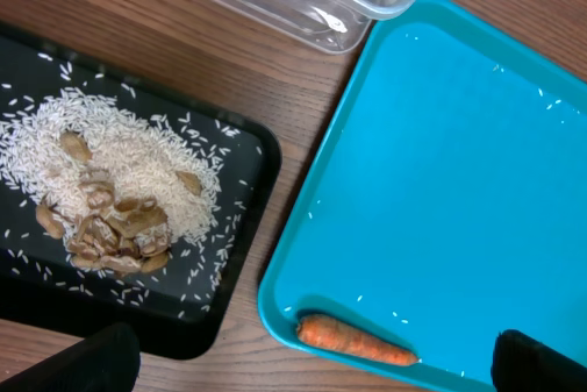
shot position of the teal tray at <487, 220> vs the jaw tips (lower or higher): higher
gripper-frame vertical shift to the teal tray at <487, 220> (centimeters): 8.6 down
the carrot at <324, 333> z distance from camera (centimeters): 31.6
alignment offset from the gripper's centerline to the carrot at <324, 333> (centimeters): 0.7 right / 15.9 down
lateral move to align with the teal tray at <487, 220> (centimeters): 15.5 right
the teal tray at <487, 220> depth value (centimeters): 34.1
